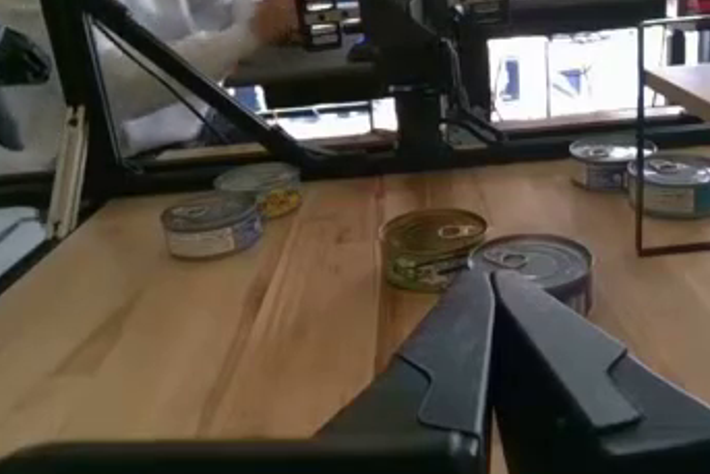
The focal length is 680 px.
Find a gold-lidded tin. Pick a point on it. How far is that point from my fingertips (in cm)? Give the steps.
Where the fingertips would meet: at (500, 299), depth: about 10.9 cm
Gold-lidded tin: at (431, 237), depth: about 51.8 cm
Ahead = object depth - fingertip depth = 51.8 - 10.9 = 40.9 cm
Right of the fingertips: about -1.3 cm
Down from the fingertips: about 2.1 cm
Distance = sqrt(ahead^2 + right^2 + down^2) = sqrt(40.9^2 + (-1.3)^2 + 2.1^2) = 41.0 cm
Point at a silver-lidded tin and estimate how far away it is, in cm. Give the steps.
Pixel: (216, 222)
Opposite edges: (165, 236), (258, 213)
Span in the image = sqrt((258 - 165)^2 + (236 - 213)^2) = 96 px
Real span: about 7.9 cm
Distance = focal length * real span / span in the image = 680 * 7.9 / 96 = 56.0 cm
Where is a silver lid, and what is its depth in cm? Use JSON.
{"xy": [679, 170], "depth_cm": 60.6}
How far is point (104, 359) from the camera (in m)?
0.44
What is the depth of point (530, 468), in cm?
8.1
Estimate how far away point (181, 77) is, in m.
0.72
